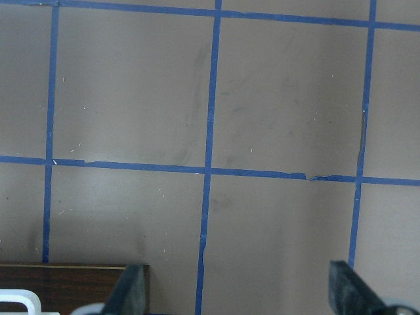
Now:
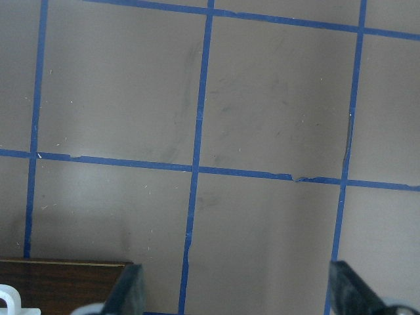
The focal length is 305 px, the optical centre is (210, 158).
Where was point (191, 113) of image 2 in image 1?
[202, 115]
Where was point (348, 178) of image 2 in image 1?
[364, 175]
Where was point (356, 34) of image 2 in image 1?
[366, 29]
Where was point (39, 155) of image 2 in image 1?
[55, 162]
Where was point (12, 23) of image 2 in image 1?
[25, 33]
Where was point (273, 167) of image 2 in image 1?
[286, 167]
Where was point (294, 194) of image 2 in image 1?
[309, 193]
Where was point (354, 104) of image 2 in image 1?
[367, 100]
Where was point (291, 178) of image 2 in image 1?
[304, 177]
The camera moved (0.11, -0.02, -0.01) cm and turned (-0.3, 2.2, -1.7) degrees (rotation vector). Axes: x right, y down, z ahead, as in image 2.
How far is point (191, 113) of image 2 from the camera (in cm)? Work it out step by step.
In image 1: (202, 115)
Lens distortion: small
With the camera's turn undone = (202, 115) rotated by (0.3, -2.2, 1.7) degrees = (192, 113)
Parallax in x = 192 - 191 = 1 px, too small to triangulate
Estimated depth ≈ 46.4 cm
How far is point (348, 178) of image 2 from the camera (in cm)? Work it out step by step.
In image 1: (364, 175)
Lens distortion: small
With the camera's turn undone = (364, 175) rotated by (0.3, -2.2, 1.7) degrees = (349, 177)
Parallax in x = 349 - 348 = 1 px, too small to triangulate
Estimated depth ≈ 48.4 cm
